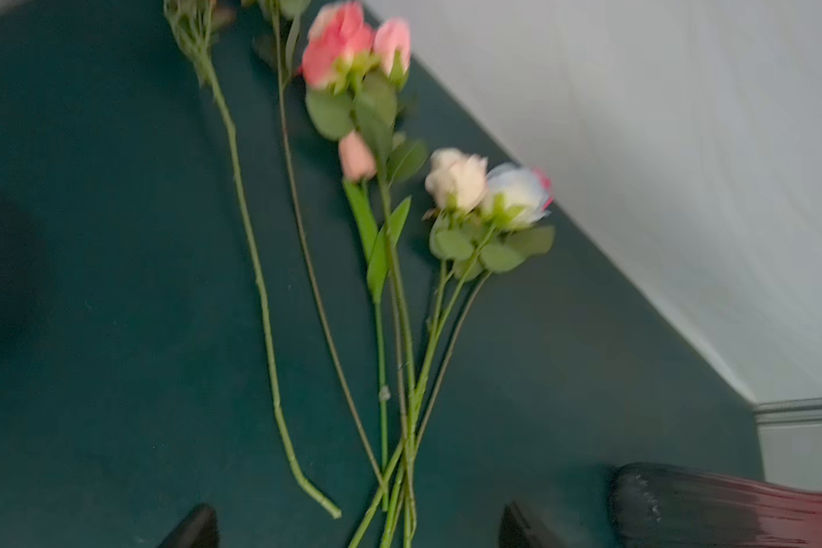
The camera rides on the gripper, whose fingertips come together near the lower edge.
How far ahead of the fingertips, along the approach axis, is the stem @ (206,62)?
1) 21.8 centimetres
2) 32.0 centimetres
2
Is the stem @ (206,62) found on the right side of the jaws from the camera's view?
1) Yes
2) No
2
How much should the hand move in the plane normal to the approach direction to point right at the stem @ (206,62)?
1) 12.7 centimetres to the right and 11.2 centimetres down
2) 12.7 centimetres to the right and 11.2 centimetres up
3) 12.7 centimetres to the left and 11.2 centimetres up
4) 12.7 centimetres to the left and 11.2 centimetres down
3
